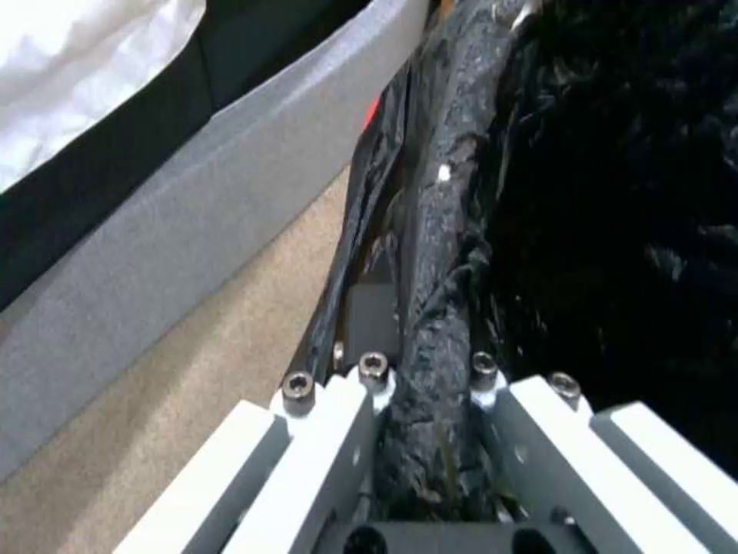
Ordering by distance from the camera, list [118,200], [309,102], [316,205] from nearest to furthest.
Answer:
[118,200] → [309,102] → [316,205]

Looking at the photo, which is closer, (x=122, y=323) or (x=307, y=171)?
(x=122, y=323)

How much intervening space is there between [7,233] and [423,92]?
35.1 centimetres

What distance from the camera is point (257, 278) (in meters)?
0.594

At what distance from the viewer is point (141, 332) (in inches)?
19.27

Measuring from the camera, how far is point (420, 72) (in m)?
0.152

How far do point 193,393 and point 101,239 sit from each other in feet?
0.609

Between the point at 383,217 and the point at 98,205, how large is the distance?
1.174 feet

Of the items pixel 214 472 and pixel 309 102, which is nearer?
pixel 214 472

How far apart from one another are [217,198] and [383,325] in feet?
1.471

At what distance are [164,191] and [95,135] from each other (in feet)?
0.313

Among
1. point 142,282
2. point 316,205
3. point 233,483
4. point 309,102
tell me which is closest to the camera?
point 233,483

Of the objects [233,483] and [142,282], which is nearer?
[233,483]

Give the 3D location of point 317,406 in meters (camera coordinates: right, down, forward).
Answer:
(-0.011, 0.022, 0.086)

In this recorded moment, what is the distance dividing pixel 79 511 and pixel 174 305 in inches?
8.00

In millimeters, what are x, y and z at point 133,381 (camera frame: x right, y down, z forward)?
(-312, 105, 493)

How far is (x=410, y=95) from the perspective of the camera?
0.510 ft

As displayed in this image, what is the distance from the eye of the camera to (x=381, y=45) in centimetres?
67.8

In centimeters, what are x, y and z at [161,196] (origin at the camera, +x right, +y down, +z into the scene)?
(-23.7, -6.8, 42.8)

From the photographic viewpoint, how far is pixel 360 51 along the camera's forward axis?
62.5 centimetres

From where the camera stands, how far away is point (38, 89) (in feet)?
0.824

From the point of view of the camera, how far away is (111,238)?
398 millimetres

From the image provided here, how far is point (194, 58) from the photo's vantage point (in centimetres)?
41.9
